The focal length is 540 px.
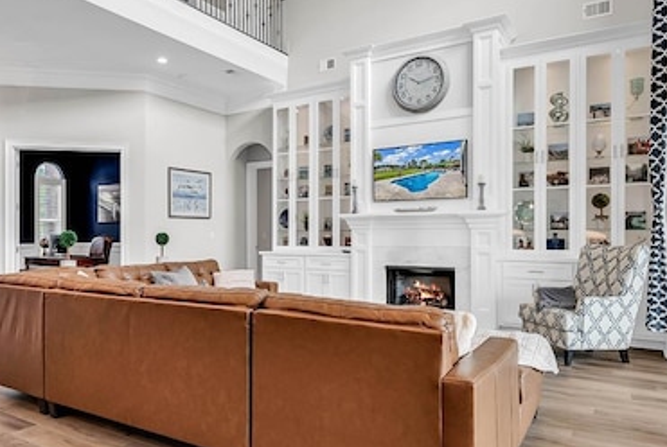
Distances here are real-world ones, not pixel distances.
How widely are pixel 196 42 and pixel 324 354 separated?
495 centimetres

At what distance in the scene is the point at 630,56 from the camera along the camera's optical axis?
5750mm

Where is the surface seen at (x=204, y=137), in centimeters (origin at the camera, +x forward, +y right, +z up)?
(826, -203, 134)

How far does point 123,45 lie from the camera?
19.5ft

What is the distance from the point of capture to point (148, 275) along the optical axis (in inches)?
184

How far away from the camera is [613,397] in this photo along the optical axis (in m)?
3.99

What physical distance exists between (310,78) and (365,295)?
3.15m

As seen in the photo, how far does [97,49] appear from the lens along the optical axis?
6.06 meters

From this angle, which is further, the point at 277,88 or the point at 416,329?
the point at 277,88

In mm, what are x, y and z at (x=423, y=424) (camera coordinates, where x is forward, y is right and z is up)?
(2028, 314, -730)

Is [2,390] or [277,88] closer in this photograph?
[2,390]

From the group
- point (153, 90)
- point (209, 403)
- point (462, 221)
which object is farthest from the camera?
point (153, 90)

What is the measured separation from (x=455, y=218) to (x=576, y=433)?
302 cm

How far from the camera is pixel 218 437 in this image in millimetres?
2468

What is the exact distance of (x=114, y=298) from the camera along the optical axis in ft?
9.20

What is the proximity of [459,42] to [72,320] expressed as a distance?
4893mm

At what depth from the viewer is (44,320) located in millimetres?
3118

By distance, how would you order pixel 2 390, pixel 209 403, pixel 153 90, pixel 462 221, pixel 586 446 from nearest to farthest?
pixel 209 403
pixel 586 446
pixel 2 390
pixel 462 221
pixel 153 90

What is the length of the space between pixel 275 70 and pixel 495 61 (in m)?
3.01

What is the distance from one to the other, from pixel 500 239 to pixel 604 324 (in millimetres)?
1391

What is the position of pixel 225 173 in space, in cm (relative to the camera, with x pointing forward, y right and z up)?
(864, -176, 81)

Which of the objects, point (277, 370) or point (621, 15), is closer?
point (277, 370)

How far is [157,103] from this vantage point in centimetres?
739
